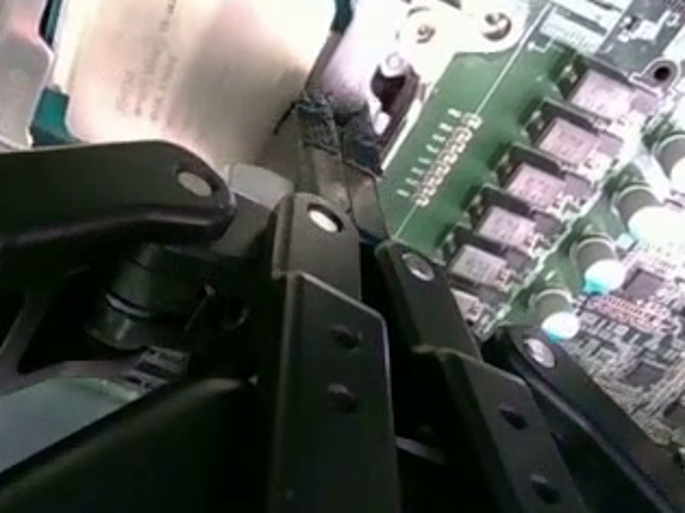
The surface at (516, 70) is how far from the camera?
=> roughly 15.8 cm
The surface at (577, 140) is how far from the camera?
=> roughly 16.0 cm
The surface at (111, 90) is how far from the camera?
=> roughly 14.9 cm
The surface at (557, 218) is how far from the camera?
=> roughly 17.7 cm
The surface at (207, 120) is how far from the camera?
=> roughly 15.3 cm
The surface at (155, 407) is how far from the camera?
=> roughly 8.0 cm
